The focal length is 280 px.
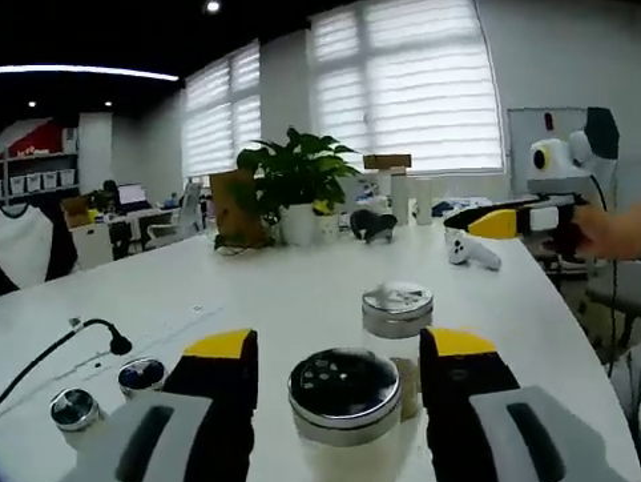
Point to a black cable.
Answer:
[43, 356]

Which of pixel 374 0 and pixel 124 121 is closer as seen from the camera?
pixel 374 0

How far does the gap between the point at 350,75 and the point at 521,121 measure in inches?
61.70

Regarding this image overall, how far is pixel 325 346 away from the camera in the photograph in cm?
34.5

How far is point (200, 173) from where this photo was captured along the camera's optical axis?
142.15 inches

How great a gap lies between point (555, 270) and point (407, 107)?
1.729 metres

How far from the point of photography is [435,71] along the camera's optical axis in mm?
1863

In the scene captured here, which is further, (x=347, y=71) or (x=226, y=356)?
(x=347, y=71)

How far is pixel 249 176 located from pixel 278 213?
0.484 ft

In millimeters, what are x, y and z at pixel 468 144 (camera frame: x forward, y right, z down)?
(1922, 1192, -755)

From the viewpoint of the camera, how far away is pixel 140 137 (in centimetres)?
431.0

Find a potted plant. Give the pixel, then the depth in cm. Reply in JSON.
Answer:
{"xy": [291, 173], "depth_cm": 79.4}

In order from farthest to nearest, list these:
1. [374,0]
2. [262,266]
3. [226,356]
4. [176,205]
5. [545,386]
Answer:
[176,205] > [374,0] > [262,266] > [545,386] > [226,356]

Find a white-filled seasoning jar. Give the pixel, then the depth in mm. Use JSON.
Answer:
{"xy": [343, 425], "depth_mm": 99}

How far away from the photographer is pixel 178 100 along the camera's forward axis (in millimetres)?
3574

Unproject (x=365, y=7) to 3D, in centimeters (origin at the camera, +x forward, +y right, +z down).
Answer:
(194.9, 38.7, -220.5)

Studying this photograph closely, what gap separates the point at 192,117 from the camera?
349.4cm

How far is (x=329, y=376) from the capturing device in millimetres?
125

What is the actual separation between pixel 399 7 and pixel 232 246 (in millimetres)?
2509

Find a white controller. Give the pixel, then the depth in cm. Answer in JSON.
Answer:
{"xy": [474, 252], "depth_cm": 53.5}

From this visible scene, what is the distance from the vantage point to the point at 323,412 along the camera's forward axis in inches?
4.03

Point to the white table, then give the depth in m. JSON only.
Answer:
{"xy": [291, 293], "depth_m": 0.522}
